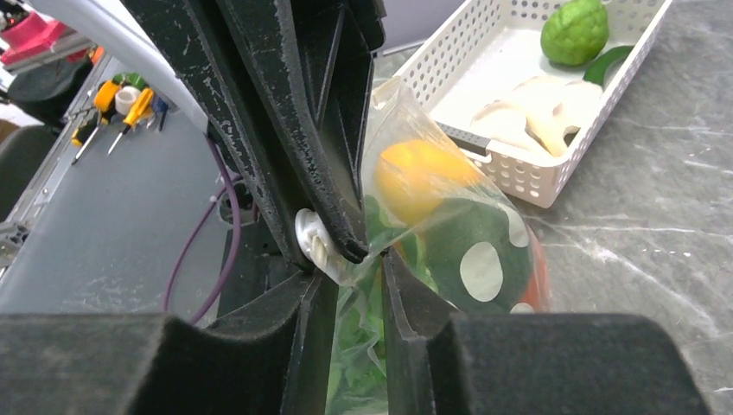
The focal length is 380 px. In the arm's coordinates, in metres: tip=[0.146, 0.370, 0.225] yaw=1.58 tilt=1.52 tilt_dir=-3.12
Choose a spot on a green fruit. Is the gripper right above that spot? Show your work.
Green fruit: pixel (573, 39)
Spot straight below the gripper: (358, 252)
Gap right in the image ≈ 0.199 m
Gap up in the image ≈ 0.333 m
Image right, in the arm's axes = (cos(yaw), sin(yaw)) = (cos(1.58), sin(1.58)) = (-0.009, 1.000)
Image up, in the arm's axes = (-sin(yaw), cos(yaw)) = (-1.000, -0.009)
Move = gap right * image right + gap up * image up = 0.199 * (-0.009, 1.000) + 0.333 * (-1.000, -0.009) = (-0.335, 0.196) m
New position = tip + move = (0.146, 0.370) + (-0.335, 0.196) = (-0.189, 0.566) m
Length of the move = sqrt((-0.335)^2 + 0.196^2) = 0.388 m
Lined up (within 0.02 m)? 0.388 >= 0.02, so no
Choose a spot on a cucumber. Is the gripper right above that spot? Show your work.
Cucumber: pixel (615, 56)
Spot straight below the gripper: (358, 252)
Gap right in the image ≈ 0.242 m
Gap up in the image ≈ 0.319 m
Image right, in the arm's axes = (cos(yaw), sin(yaw)) = (cos(1.58), sin(1.58)) = (-0.009, 1.000)
Image up, in the arm's axes = (-sin(yaw), cos(yaw)) = (-1.000, -0.009)
Move = gap right * image right + gap up * image up = 0.242 * (-0.009, 1.000) + 0.319 * (-1.000, -0.009) = (-0.321, 0.239) m
New position = tip + move = (0.146, 0.370) + (-0.321, 0.239) = (-0.175, 0.609) m
Length of the move = sqrt((-0.321)^2 + 0.239^2) = 0.400 m
Lined up (within 0.02 m)? 0.400 >= 0.02, so no
